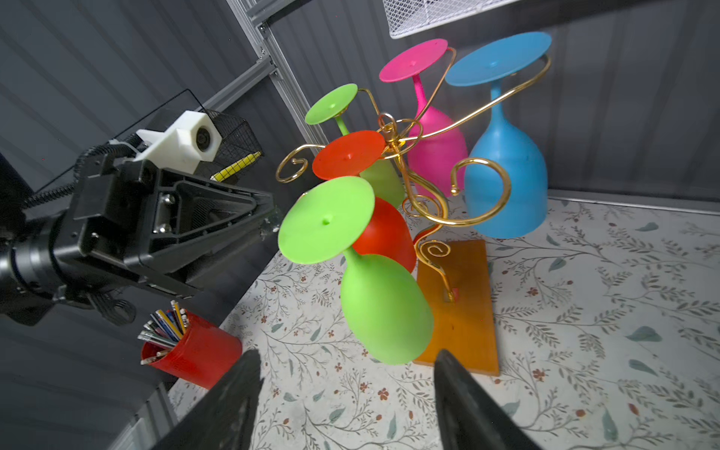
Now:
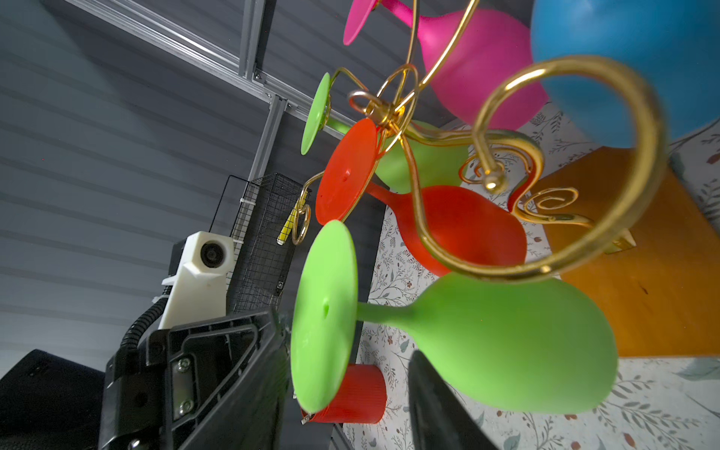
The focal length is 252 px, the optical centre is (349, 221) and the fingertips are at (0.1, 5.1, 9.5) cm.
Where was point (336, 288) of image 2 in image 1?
[349, 212]
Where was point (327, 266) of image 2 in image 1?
[339, 200]
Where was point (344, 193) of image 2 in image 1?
[343, 167]
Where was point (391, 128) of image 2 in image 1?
[393, 148]
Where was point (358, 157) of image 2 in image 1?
[362, 151]
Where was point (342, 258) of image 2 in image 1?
[360, 199]
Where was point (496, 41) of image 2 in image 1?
[452, 143]
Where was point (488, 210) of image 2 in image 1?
[406, 233]
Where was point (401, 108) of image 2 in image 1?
[403, 141]
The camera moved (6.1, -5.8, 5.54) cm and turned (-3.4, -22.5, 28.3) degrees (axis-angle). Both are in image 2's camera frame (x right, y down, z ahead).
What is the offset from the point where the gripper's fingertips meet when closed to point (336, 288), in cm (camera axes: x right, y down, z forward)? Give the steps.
In image 1: (349, 212)
Lens distortion: small
Without the rotation = (349, 212) rotated by (3.4, 22.5, -28.3) degrees = (440, 172)
Parallax in y = 172 - 288 = -116 px
Pixels from centre = 172 - 221 = -49 px
Depth = (focal length * move down - pixels from centre * move ahead) / parallax = (252 * (-5.8) - (-49) * 5.54) / (-116) = (-1461.6 - (-271.46)) / (-116) = -1190.14 / (-116) = 10.3 cm
Right of the camera = (x - centre x) * depth / focal length = (336 - 349) * 10.3 / 252 = -0.5 cm
Down from the camera = (y - centre y) * depth / focal length = (288 - 221) * 10.3 / 252 = 2.7 cm
From the fingertips = (right, down, depth) - fingertips = (-0.5, 2.7, 10.3) - (0.1, 5.1, 9.5) = (-0.6, -2.4, 0.8) cm
Is that point where the fingertips would close? no
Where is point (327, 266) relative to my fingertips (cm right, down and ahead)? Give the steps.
In image 1: (339, 200)
Lens distortion: small
Without the rotation = (339, 200) rotated by (3.4, 22.5, -28.3) degrees = (424, 166)
Parallax in y = 166 - 266 = -100 px
Pixels from centre = 166 - 221 = -55 px
Depth = (focal length * move down - pixels from centre * move ahead) / parallax = (252 * (-5.8) - (-55) * 5.54) / (-100) = (-1461.6 - (-304.7)) / (-100) = -1156.9 / (-100) = 11.6 cm
Right of the camera ≈ -1.0 cm
Down from the camera ≈ 1.9 cm
From the fingertips = (right, down, depth) - fingertips = (-1.0, 1.9, 11.6) - (0.1, 5.1, 9.5) = (-1.1, -3.2, 2.1) cm
Is that point where the fingertips would close? no
